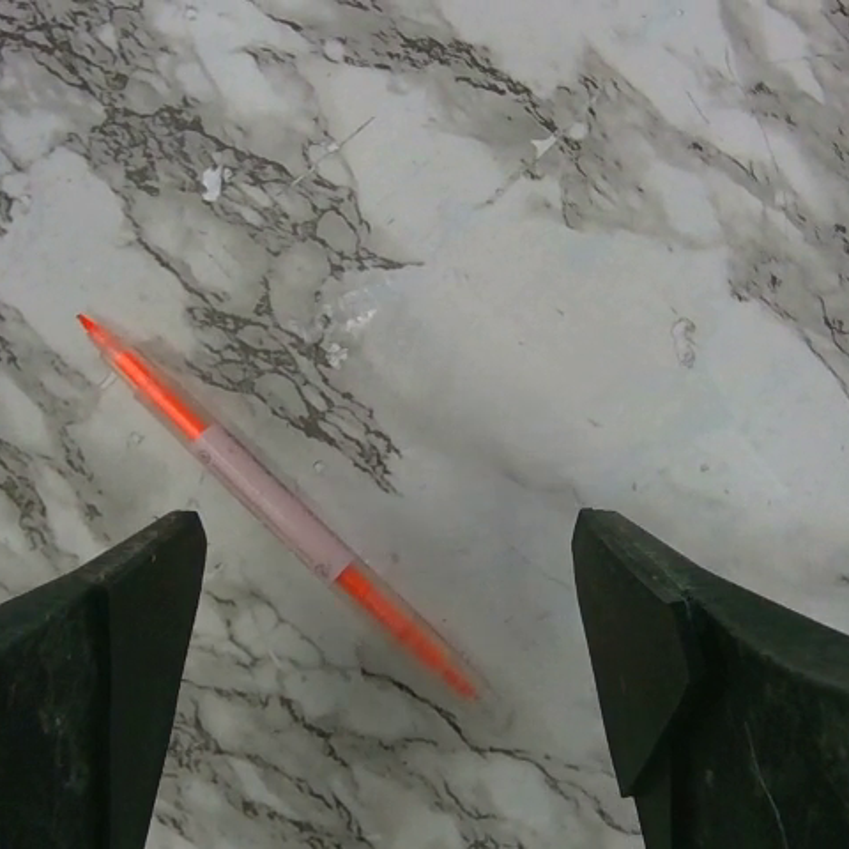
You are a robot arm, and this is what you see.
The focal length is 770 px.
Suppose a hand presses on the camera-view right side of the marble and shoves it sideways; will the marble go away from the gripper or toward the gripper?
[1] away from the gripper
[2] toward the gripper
2
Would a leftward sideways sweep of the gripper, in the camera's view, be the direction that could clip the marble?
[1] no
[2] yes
1
